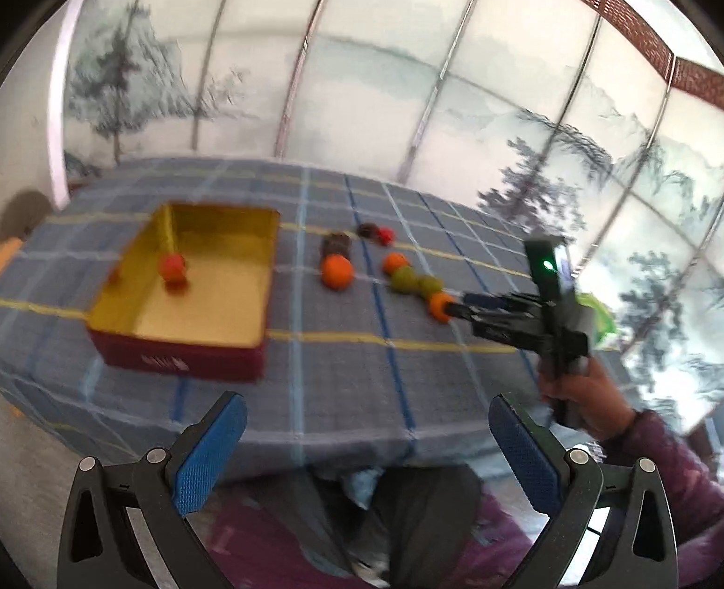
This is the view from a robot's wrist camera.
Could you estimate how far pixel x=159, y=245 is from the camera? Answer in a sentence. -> The camera sees pixel x=159, y=245 at a depth of 12.6 in.
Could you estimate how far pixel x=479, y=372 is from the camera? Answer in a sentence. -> The camera sees pixel x=479, y=372 at a depth of 12.6 in.
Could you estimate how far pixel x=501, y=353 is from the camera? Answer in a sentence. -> The camera sees pixel x=501, y=353 at a depth of 14.1 in.
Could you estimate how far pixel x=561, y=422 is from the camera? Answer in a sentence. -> The camera sees pixel x=561, y=422 at a depth of 9.5 in.
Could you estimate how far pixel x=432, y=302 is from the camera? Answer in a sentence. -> The camera sees pixel x=432, y=302 at a depth of 14.4 in.
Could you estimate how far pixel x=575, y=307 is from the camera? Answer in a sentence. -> The camera sees pixel x=575, y=307 at a depth of 8.9 in.
